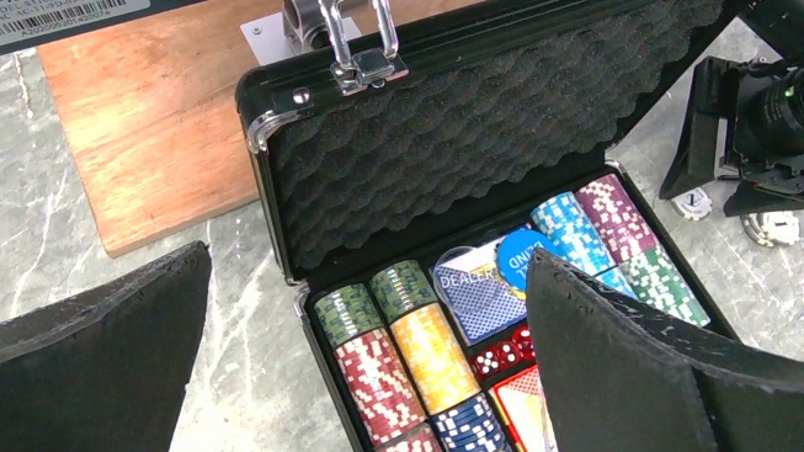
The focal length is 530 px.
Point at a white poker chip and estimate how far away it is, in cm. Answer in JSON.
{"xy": [772, 227], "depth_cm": 47.7}
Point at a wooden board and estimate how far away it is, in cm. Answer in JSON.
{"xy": [145, 73], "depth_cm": 46.6}
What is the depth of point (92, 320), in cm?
8.9
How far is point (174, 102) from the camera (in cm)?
45.6
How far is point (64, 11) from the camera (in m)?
0.160
